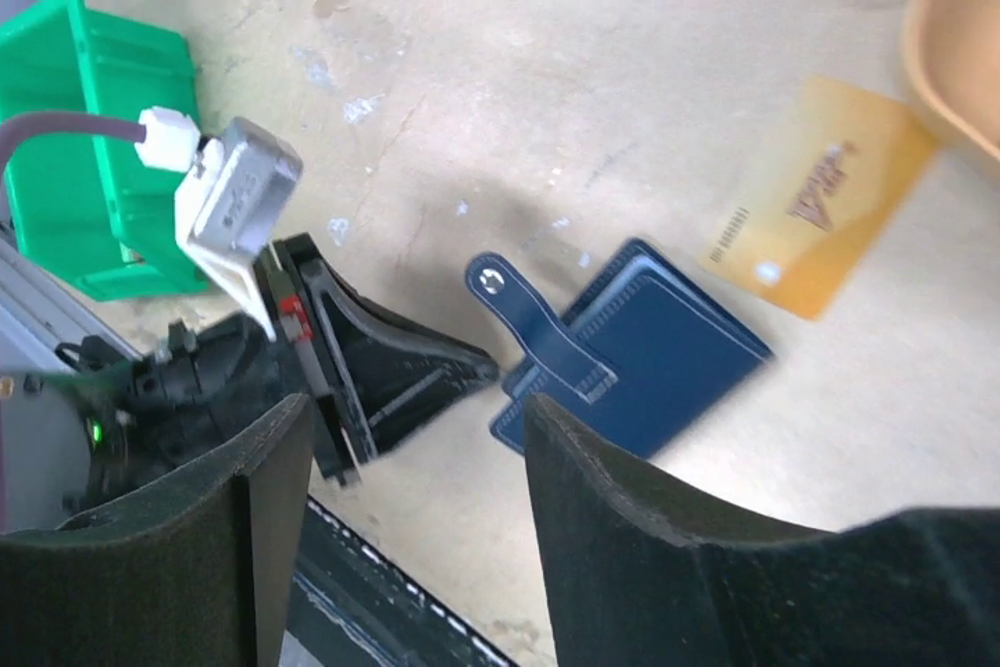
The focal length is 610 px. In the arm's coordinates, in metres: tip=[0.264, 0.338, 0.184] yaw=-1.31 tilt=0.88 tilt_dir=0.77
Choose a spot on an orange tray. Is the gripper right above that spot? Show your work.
Orange tray: pixel (954, 57)
Spot straight below the gripper: (568, 341)
Offset right in the image ≈ 0.123 m
Offset up in the image ≈ 0.106 m
Image right, in the arm's axes = (cos(yaw), sin(yaw)) = (cos(-1.31), sin(-1.31)) = (0.258, -0.966)
Image up, in the arm's axes = (-sin(yaw), cos(yaw)) = (0.966, 0.258)
Move = offset right × image right + offset up × image up = 0.123 × (0.258, -0.966) + 0.106 × (0.966, 0.258) = (0.134, -0.091) m
Goal = tip + move = (0.264, 0.338) + (0.134, -0.091) = (0.398, 0.247) m
Distance to move = √(0.134² + (-0.091)²) = 0.162 m
Lined up (within 0.02 m)? 0.162 ≥ 0.02, so no
